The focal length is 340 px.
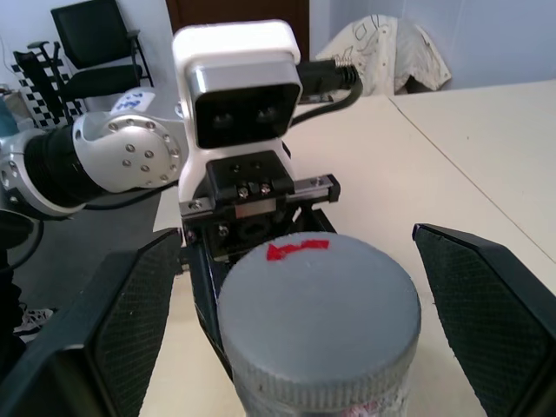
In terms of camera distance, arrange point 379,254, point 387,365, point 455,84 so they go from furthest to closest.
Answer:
point 455,84, point 379,254, point 387,365

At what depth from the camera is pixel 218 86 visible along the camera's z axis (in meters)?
0.12

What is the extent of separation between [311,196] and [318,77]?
0.05 metres

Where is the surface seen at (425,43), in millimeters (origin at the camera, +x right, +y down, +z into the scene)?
(505, -545, 1134)

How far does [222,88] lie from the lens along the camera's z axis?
0.12 m

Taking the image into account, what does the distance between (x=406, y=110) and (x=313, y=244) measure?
581 millimetres

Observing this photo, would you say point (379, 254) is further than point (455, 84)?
No

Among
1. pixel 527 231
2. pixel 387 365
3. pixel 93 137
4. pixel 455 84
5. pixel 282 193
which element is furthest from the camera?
pixel 455 84

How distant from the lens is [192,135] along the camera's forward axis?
14.6 centimetres

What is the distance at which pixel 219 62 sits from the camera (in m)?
0.12

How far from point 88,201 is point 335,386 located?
0.24 meters

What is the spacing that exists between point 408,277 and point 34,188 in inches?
9.38

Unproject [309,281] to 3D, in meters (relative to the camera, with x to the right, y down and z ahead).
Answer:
(0.009, 0.018, 0.083)

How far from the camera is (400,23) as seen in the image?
48.64 inches

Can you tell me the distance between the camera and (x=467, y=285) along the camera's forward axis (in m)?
0.08

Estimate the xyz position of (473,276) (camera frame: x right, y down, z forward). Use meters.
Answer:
(0.044, 0.015, 0.075)

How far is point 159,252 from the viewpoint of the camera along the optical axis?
8.5cm

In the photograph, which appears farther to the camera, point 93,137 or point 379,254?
point 93,137

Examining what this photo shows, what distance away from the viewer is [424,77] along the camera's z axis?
1124 millimetres

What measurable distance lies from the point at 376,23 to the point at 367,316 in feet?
4.77

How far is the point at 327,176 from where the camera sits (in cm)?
16.6

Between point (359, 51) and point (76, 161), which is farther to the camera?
point (359, 51)

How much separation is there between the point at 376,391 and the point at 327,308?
18 mm
